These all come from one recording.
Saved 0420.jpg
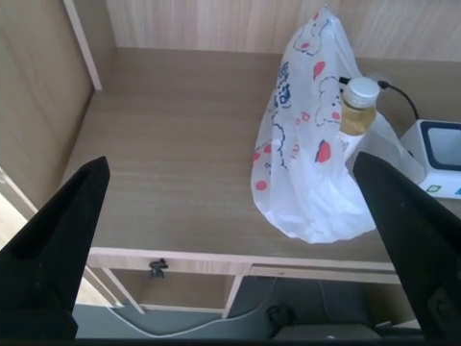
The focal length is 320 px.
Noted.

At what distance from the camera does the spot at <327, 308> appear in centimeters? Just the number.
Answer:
111.6
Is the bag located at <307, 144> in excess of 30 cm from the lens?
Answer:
Yes.
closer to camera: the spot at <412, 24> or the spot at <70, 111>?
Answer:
spot at <70, 111>
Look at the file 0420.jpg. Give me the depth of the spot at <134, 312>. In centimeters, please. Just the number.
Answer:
103.9
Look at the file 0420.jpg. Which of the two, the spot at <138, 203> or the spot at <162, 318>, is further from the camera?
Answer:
spot at <162, 318>
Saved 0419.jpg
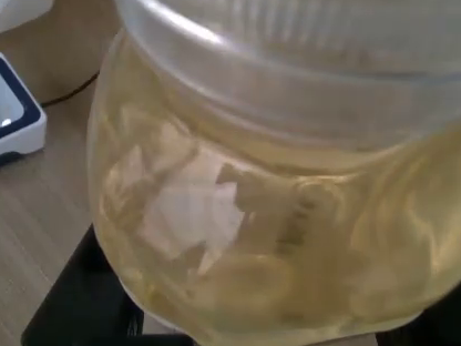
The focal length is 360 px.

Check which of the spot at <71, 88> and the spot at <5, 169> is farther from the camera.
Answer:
spot at <71, 88>
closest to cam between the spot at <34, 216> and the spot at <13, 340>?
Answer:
spot at <13, 340>
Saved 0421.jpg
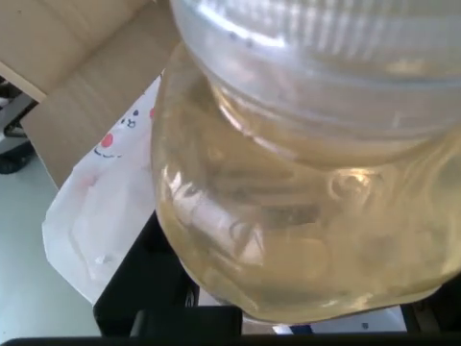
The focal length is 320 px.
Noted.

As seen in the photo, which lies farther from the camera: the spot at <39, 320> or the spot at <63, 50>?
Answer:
spot at <39, 320>
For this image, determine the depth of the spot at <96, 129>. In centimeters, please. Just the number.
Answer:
52.0
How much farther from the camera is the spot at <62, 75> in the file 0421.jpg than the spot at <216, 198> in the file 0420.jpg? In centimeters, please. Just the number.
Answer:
9.9
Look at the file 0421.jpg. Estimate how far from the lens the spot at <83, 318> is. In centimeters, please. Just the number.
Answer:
130.2
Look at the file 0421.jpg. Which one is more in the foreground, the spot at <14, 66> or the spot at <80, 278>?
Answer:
spot at <80, 278>
